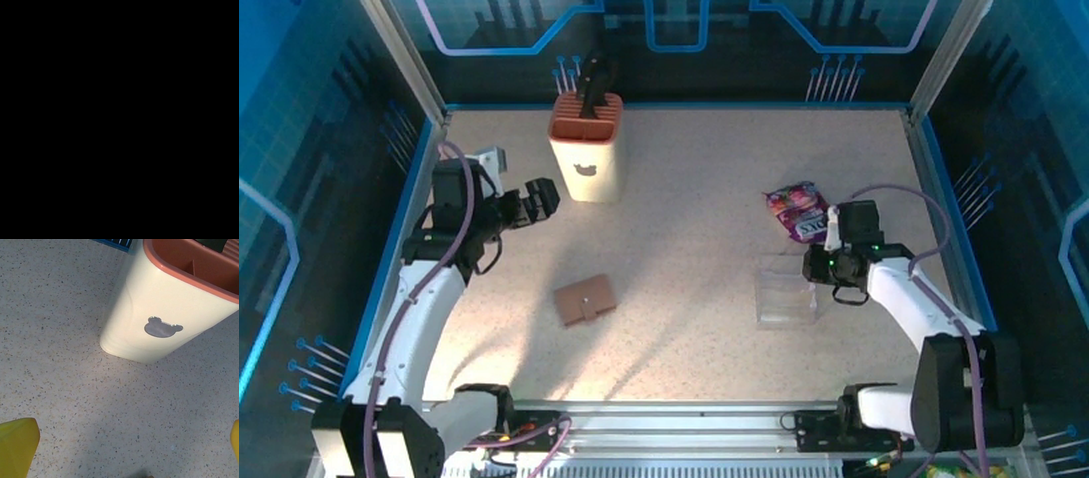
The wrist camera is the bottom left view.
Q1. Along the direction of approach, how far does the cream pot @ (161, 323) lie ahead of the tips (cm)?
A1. Approximately 16.7 centimetres.

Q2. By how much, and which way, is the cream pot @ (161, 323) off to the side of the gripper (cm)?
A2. 3.3 centimetres right.

